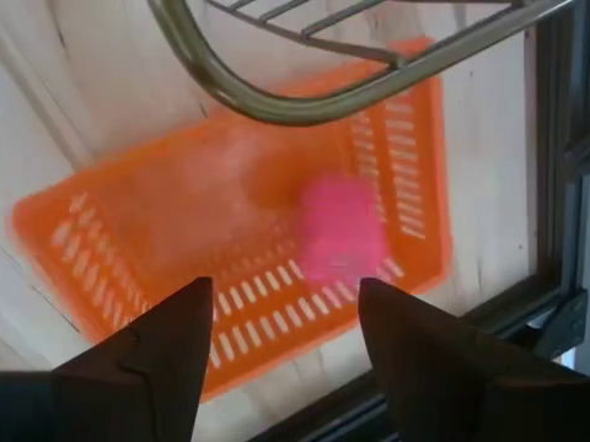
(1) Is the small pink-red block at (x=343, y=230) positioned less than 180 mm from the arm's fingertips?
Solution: yes
